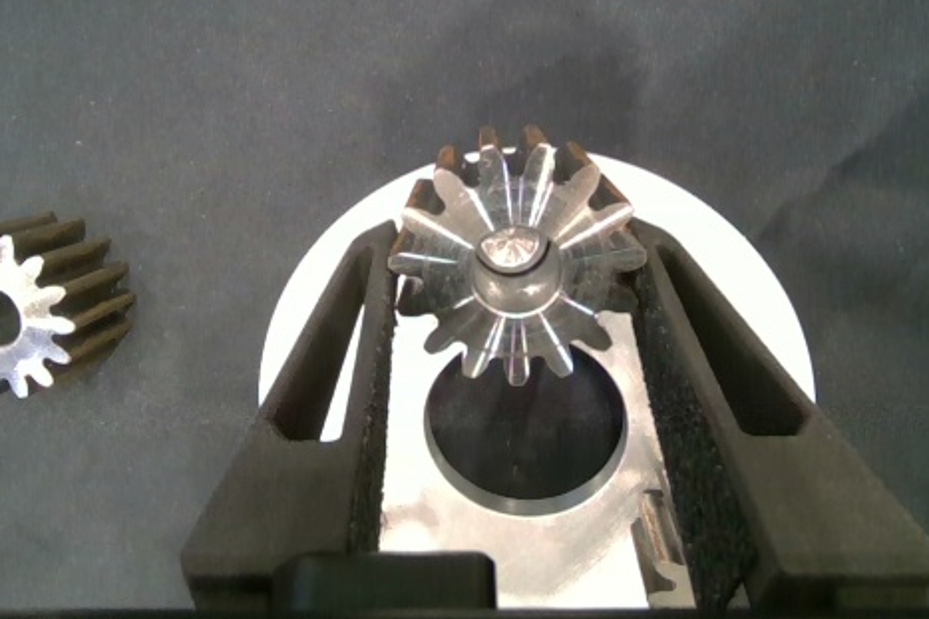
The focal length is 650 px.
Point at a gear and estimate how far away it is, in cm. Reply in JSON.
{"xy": [512, 257], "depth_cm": 10.6}
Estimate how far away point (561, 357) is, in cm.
11.0
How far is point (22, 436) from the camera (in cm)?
19.1
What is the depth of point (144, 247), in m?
0.171
